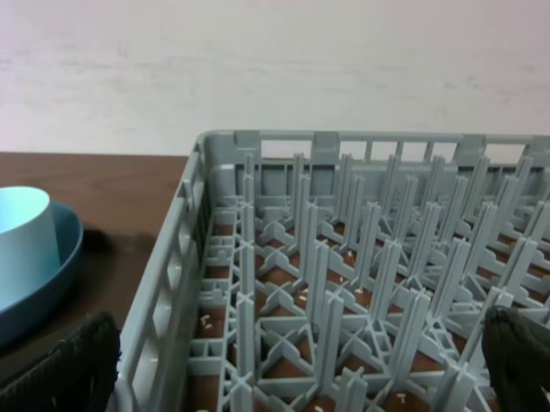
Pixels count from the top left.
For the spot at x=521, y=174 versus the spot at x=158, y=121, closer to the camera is the spot at x=521, y=174.
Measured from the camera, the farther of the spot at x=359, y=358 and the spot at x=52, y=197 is the spot at x=52, y=197.
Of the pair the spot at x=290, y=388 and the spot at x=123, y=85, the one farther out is the spot at x=123, y=85.
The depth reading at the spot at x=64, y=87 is 56.2 cm.
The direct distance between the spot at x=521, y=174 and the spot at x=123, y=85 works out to 55.5 cm.
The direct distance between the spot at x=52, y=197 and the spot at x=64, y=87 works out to 17.9 cm.
